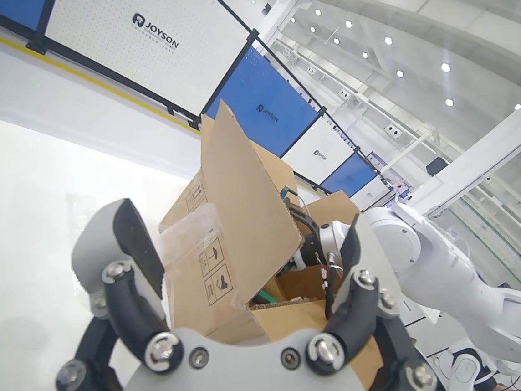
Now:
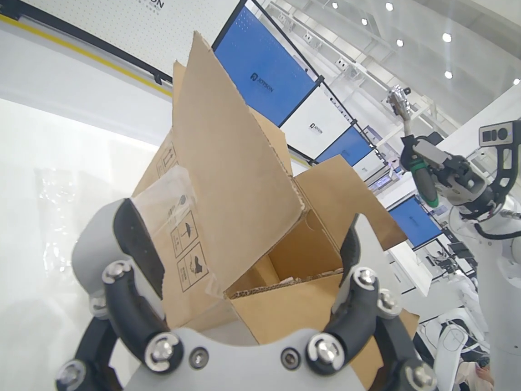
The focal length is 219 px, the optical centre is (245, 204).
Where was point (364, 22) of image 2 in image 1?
[364, 55]
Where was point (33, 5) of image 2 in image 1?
[59, 42]
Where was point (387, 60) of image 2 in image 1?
[388, 90]
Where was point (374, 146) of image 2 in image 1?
[378, 172]
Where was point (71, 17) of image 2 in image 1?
[94, 54]
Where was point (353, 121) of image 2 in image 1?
[356, 148]
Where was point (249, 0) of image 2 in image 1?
[255, 40]
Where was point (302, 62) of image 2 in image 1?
[305, 94]
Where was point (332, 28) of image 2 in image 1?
[334, 61]
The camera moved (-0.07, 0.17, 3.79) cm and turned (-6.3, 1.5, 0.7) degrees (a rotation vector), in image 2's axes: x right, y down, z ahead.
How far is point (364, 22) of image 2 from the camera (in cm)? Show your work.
Same point in image 1: (364, 55)
Lens distortion: too large to triangulate
Depth by eye ≈ 624.6 cm
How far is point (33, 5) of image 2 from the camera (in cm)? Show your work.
Same point in image 1: (59, 42)
Lens distortion: too large to triangulate
Depth by eye ≈ 134.2 cm
